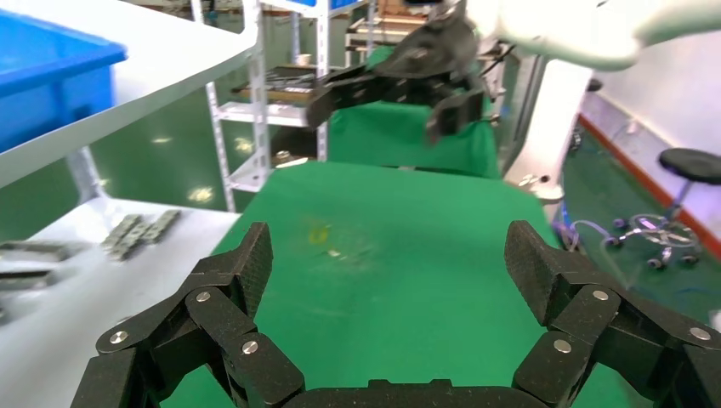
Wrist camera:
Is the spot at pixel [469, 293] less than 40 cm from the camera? no
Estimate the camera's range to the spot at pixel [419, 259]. 62.3 cm
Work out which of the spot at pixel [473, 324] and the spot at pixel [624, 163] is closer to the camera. the spot at pixel [473, 324]
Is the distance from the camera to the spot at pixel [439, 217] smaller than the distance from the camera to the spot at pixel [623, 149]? yes
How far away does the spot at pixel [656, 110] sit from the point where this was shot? 265.9 cm
